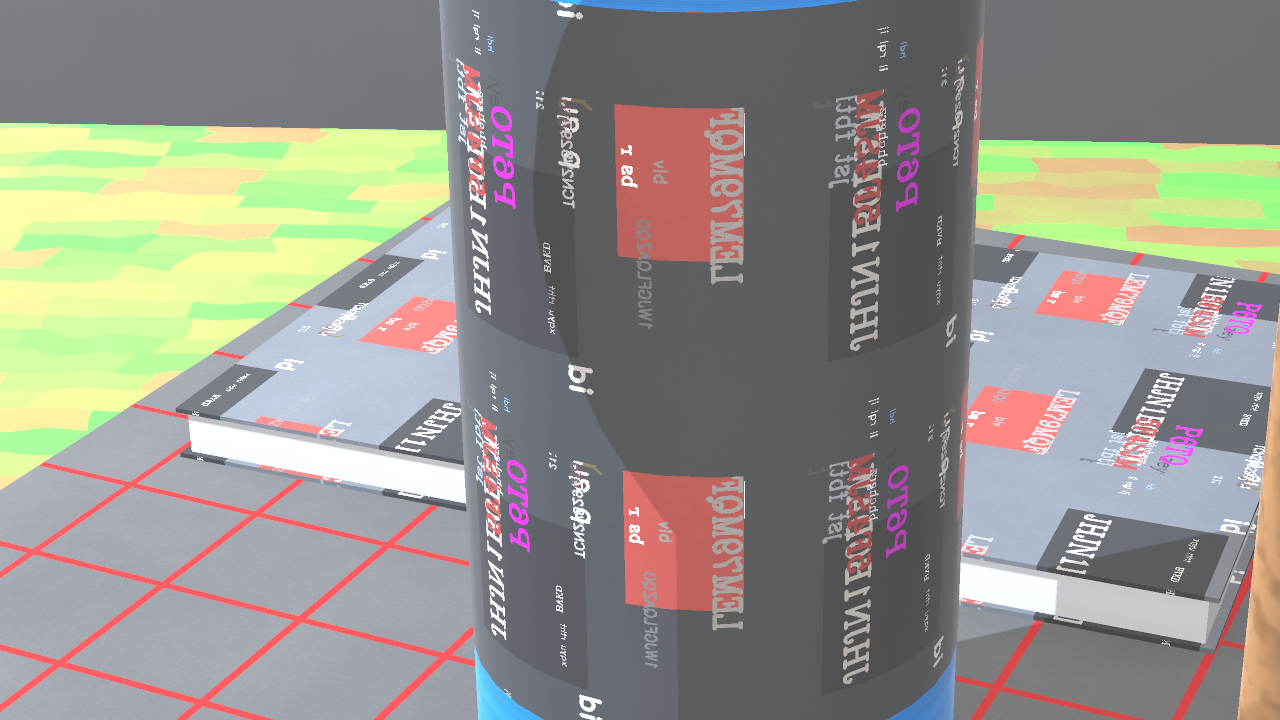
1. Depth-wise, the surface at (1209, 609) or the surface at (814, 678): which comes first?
The nearer one is the surface at (814, 678).
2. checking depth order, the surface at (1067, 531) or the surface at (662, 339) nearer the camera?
Pretty sure it's the surface at (662, 339).
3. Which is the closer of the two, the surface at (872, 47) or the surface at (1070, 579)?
That's the surface at (872, 47).
